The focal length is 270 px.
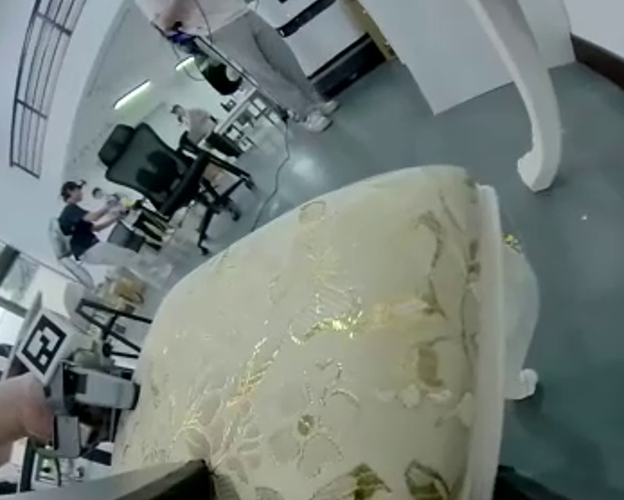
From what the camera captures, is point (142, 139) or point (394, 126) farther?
point (142, 139)

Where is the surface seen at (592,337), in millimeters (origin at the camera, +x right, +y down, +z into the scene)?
(450, 108, 288)

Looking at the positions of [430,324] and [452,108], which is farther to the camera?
[452,108]

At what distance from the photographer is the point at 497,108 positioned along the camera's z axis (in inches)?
31.10

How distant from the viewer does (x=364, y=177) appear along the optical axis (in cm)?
106.0

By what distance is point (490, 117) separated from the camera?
786 mm

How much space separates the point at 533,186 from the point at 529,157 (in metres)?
0.065

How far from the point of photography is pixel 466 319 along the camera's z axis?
82mm

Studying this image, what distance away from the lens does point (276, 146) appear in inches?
97.18

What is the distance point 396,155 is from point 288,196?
2.121 ft

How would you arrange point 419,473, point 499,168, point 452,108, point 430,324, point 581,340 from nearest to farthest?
point 419,473 < point 430,324 < point 581,340 < point 499,168 < point 452,108

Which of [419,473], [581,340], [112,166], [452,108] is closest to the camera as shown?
[419,473]

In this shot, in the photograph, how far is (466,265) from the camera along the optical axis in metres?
0.092

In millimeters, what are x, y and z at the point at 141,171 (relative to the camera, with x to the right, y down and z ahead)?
(-1276, -640, 1961)

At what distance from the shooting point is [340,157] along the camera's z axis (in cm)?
132.9

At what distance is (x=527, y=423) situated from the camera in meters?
0.283

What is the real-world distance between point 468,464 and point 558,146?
60.8cm

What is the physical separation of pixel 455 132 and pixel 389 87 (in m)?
0.887

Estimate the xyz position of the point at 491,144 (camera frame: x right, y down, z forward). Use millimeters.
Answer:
(505, -335, 706)

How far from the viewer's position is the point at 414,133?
1016mm

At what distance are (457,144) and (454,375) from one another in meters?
0.929

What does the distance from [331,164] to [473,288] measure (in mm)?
1336

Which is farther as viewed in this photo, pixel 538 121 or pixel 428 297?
pixel 538 121
